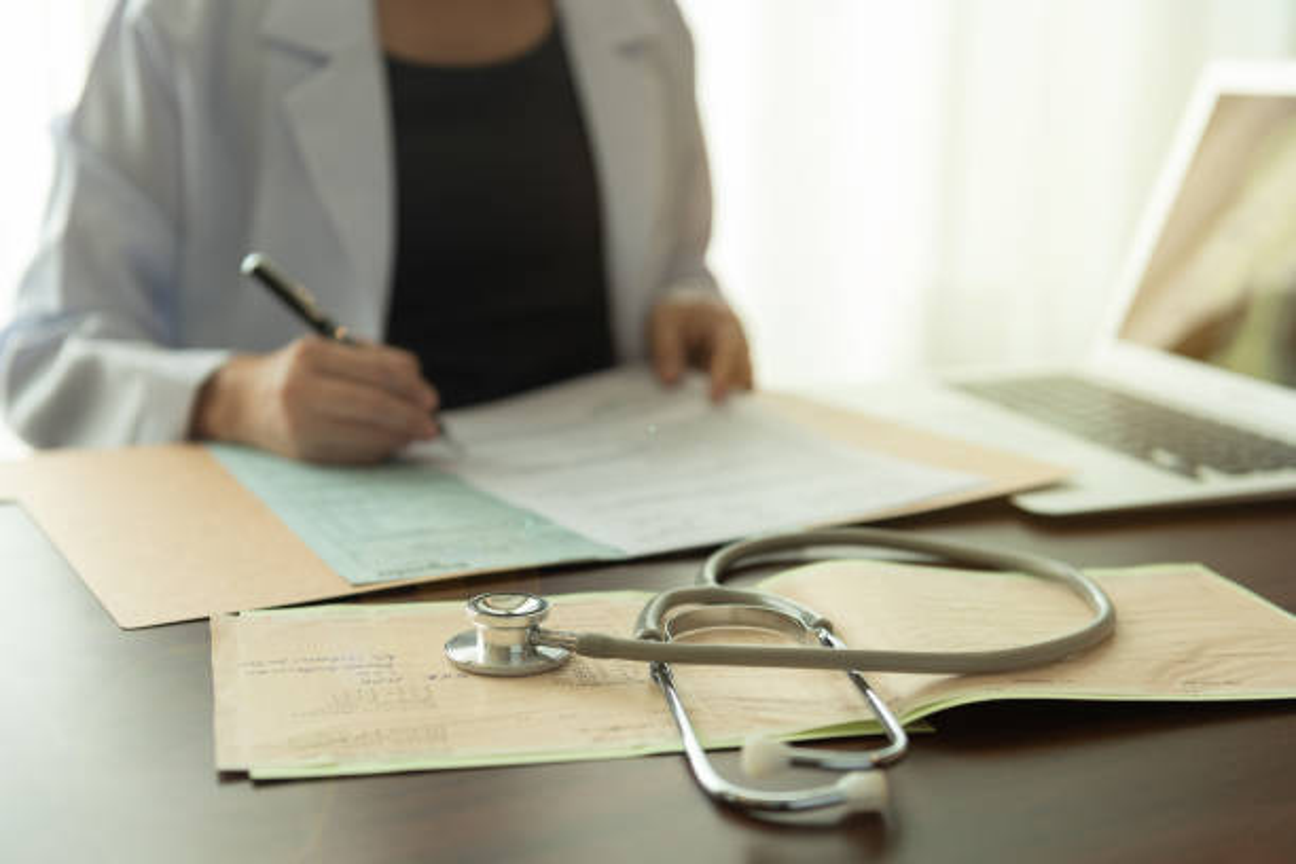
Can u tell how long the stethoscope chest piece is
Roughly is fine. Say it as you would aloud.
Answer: four centimetres
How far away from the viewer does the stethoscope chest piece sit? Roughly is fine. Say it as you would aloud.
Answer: seventy centimetres
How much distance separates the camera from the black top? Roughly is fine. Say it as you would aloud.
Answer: one hundred twenty-six centimetres
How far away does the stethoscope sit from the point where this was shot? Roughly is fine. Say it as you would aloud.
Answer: seventy-three centimetres
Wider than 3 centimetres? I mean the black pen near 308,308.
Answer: no
